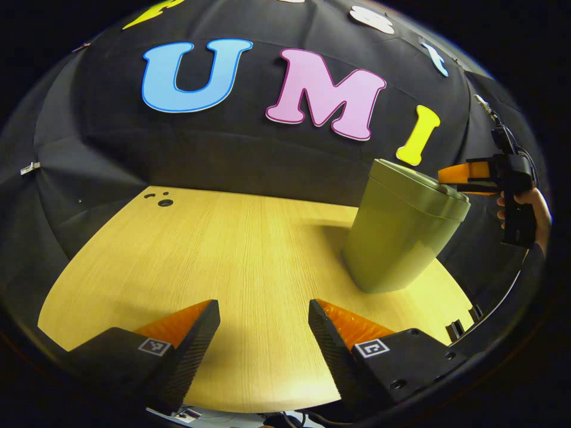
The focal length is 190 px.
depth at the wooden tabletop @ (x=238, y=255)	0.43 m.
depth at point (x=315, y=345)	0.25 m.
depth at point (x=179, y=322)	0.09 m.
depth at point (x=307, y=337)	0.27 m.
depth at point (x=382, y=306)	0.36 m.
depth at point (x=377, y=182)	0.37 m.
